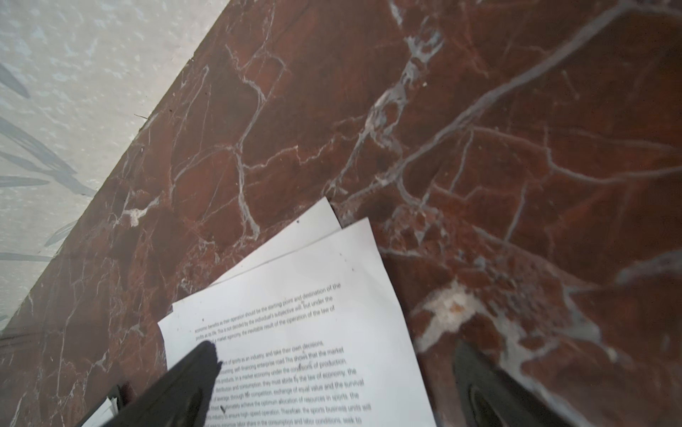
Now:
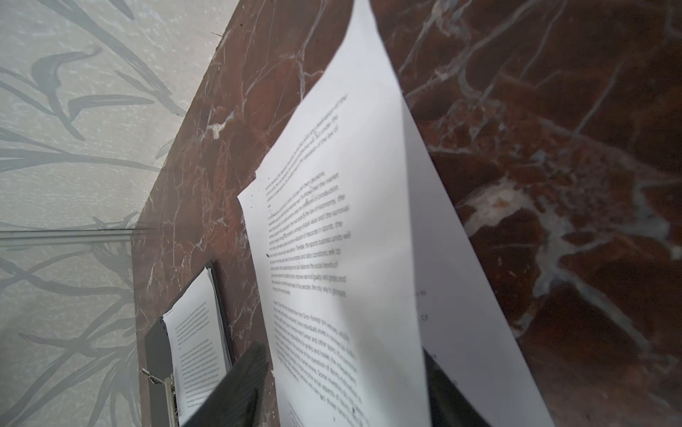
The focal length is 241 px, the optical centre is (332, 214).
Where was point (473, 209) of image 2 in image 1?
[432, 313]
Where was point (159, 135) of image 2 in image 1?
[53, 218]
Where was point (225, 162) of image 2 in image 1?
[145, 254]
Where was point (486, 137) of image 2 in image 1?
[431, 242]
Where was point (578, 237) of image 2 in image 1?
[531, 342]
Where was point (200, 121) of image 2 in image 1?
[113, 204]
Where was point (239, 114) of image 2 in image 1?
[165, 200]
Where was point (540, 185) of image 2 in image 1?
[487, 290]
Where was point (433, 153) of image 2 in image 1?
[384, 255]
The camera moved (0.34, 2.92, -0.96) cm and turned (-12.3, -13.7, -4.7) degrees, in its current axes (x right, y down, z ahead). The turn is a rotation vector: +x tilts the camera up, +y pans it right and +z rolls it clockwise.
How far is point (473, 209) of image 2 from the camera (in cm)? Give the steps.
In image 1: (432, 313)
Lens distortion: small, but non-square pixels can throw off triangulation
Depth by eye ≈ 12.4 cm
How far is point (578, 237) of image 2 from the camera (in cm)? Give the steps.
In image 1: (531, 342)
Lens distortion: small, but non-square pixels can throw off triangulation
Depth by eye ≈ 9.9 cm
